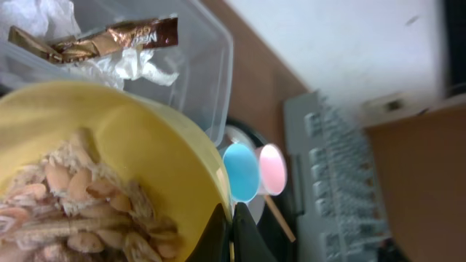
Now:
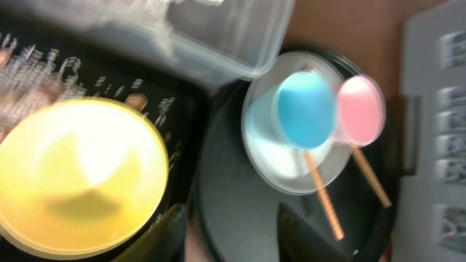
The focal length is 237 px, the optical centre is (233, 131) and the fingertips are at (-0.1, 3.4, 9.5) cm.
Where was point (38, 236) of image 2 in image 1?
out of view
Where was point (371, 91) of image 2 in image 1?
[278, 155]
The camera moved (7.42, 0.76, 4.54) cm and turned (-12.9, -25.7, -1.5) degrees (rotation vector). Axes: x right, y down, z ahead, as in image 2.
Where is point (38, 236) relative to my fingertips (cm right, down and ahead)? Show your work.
Match in image 1: out of view, so can't triangulate
Depth ≈ 18.9 cm
Right of the camera ≈ -15.7 cm
Down from the camera ≈ 8.5 cm
From the fingertips = (right, down, depth) − fingertips = (-15.7, 8.5, 18.9) − (-0.1, 3.4, 9.5) = (-15.6, 5.1, 9.4) cm
Between the fingers? no
